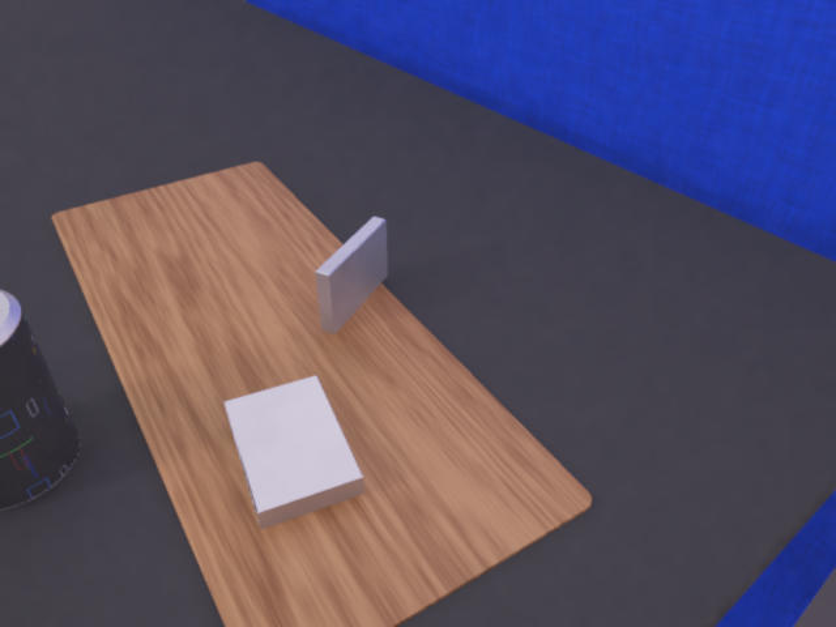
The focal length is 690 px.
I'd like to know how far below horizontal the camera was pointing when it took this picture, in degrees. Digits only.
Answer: 39
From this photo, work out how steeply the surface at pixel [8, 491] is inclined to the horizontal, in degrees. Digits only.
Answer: 90
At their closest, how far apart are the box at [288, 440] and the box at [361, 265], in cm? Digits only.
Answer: 5.9
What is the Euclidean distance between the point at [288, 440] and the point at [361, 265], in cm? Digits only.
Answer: 15.7
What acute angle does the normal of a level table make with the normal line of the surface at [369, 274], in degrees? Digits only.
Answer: 90
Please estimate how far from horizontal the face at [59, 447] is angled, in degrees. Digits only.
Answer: 90
